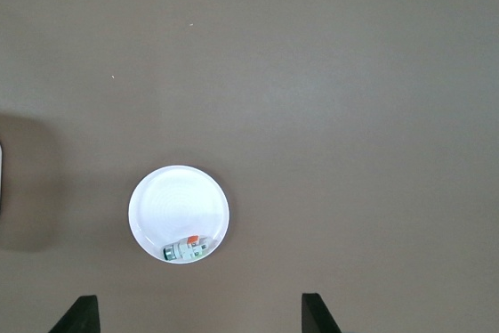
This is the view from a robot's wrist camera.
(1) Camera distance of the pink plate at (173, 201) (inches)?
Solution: 25.2 in
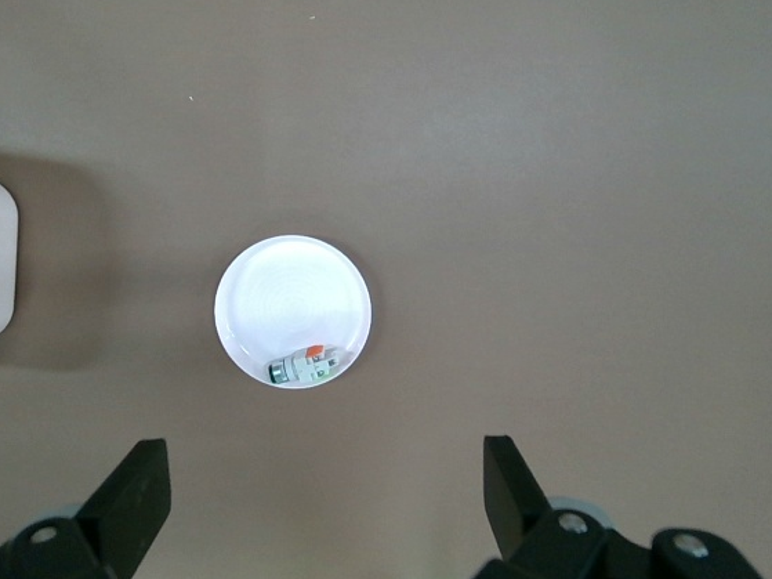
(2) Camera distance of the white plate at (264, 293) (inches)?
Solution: 25.1 in
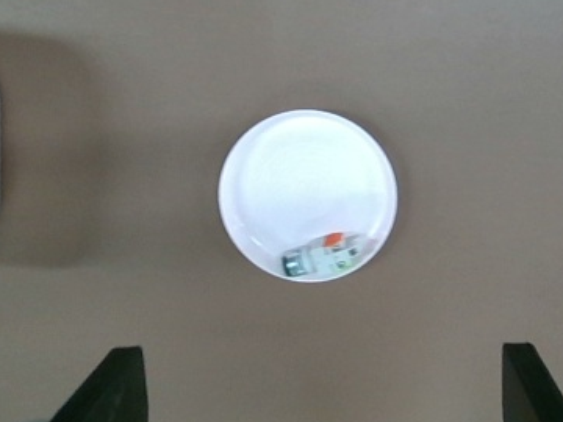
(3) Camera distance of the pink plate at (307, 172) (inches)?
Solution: 25.2 in
